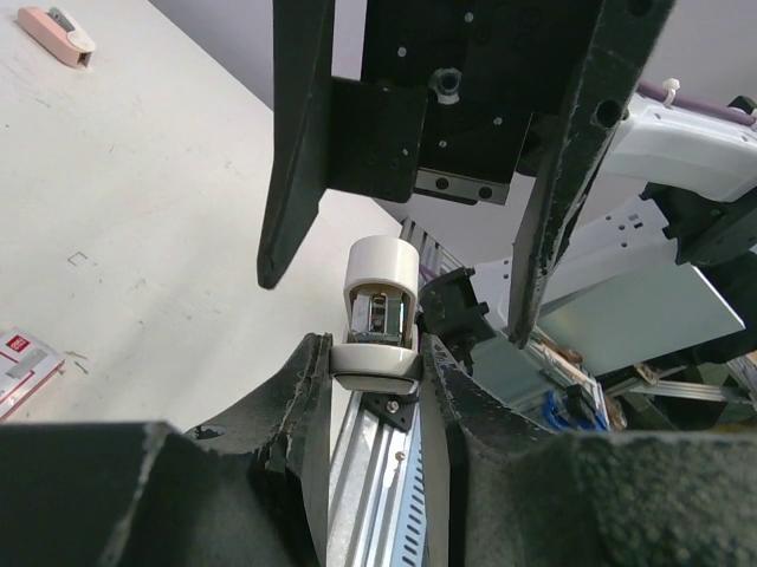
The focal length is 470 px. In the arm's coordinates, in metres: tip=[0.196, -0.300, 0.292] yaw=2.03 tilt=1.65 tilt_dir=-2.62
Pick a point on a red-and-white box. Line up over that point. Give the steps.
Red-and-white box: at (18, 367)
Spot straight below the gripper: (379, 344)
Offset right in the image ≈ -0.103 m
Offset up in the image ≈ 0.083 m, ignoring height (the point only appears below the landing spot because of the viewpoint)
Image right, in the arm's axes = (cos(yaw), sin(yaw)) = (cos(2.03), sin(2.03)) = (-0.443, 0.896)
Image up, in the arm's axes = (-sin(yaw), cos(yaw)) = (-0.896, -0.443)
Move = offset right × image right + offset up × image up = -0.103 × (-0.443, 0.896) + 0.083 × (-0.896, -0.443) = (-0.029, -0.129) m
Goal = tip + move = (0.196, -0.300) + (-0.029, -0.129) = (0.167, -0.429) m
Length of the move = √((-0.029)² + (-0.129)²) = 0.132 m
Already lined up (within 0.02 m)? 0.132 ≥ 0.02, so no
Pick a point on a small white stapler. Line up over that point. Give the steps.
Small white stapler: at (375, 356)
Spot straight below the gripper: (379, 344)
Offset right in the image ≈ -0.012 m
Offset up in the image ≈ -0.019 m
Image right, in the arm's axes = (cos(yaw), sin(yaw)) = (cos(2.03), sin(2.03)) = (-0.443, 0.896)
Image up, in the arm's axes = (-sin(yaw), cos(yaw)) = (-0.896, -0.443)
Move = offset right × image right + offset up × image up = -0.012 × (-0.443, 0.896) + (-0.019) × (-0.896, -0.443) = (0.022, -0.002) m
Goal = tip + move = (0.196, -0.300) + (0.022, -0.002) = (0.218, -0.302) m
Length of the move = √(0.022² + (-0.002)²) = 0.022 m
Already lined up (within 0.02 m)? 0.022 ≥ 0.02, so no
